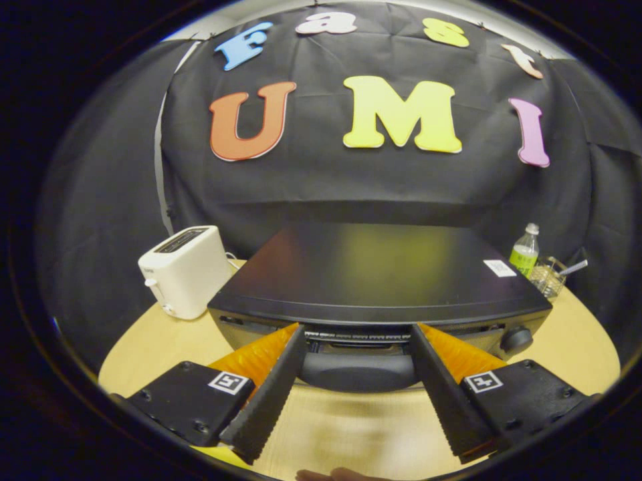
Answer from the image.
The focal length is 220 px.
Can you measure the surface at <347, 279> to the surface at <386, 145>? 0.500 metres or so.
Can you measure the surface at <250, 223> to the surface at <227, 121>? 0.418 metres or so.
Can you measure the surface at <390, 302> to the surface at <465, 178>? 0.557 metres or so.
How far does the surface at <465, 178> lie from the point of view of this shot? Maybe 0.501 metres.
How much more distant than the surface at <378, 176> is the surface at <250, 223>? 0.114 metres.
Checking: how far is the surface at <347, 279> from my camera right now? I'd say 0.194 metres.
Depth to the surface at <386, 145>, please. About 0.530 metres from the camera.
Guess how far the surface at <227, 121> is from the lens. Depth: 0.584 metres.
